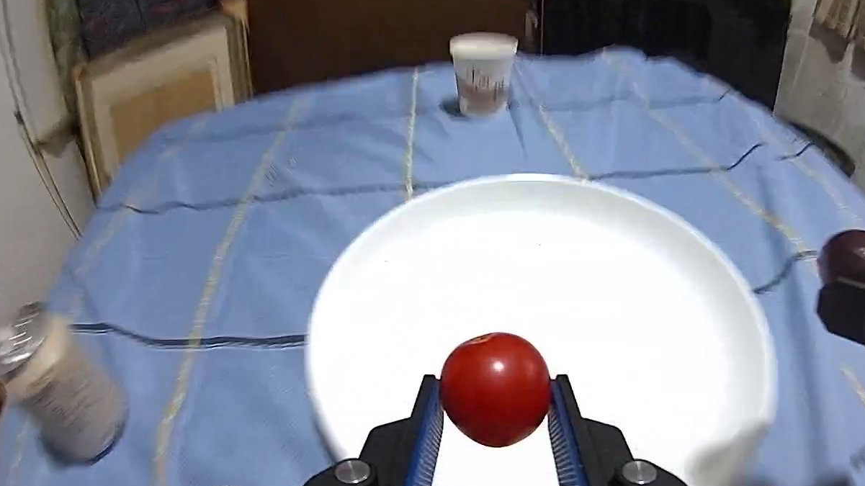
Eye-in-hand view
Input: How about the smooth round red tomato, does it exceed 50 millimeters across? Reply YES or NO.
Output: NO
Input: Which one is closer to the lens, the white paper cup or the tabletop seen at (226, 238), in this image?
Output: The tabletop
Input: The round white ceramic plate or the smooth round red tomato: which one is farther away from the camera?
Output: The round white ceramic plate
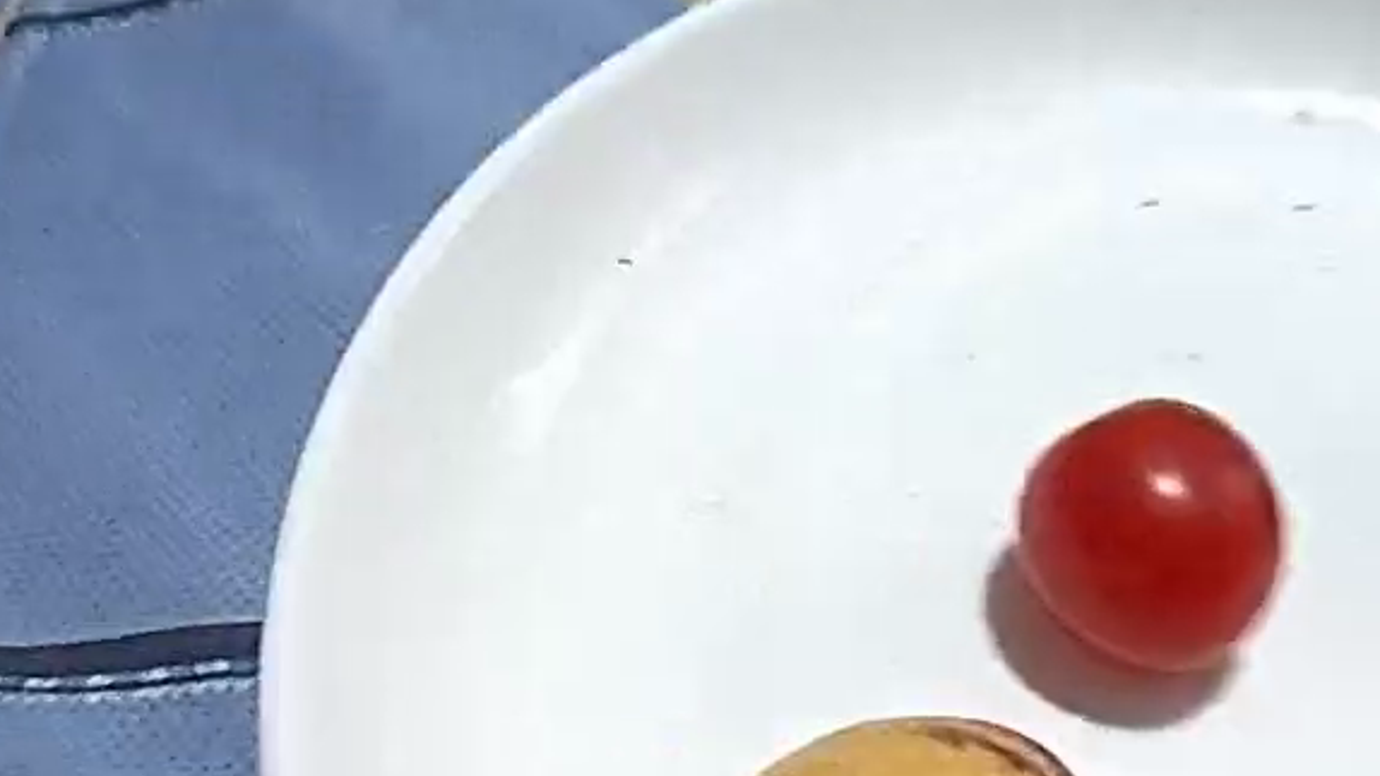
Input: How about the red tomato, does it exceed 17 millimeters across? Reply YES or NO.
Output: YES
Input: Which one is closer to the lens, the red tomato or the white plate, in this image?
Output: The red tomato
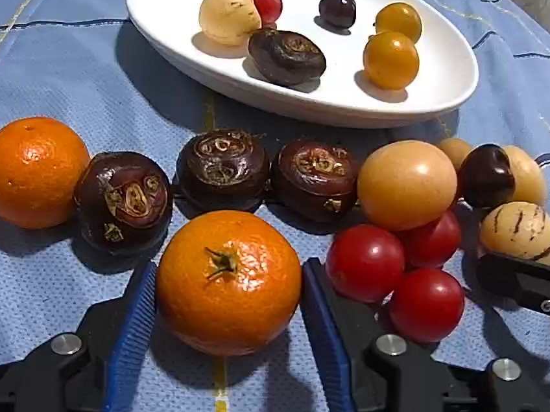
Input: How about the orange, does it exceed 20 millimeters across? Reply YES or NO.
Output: YES
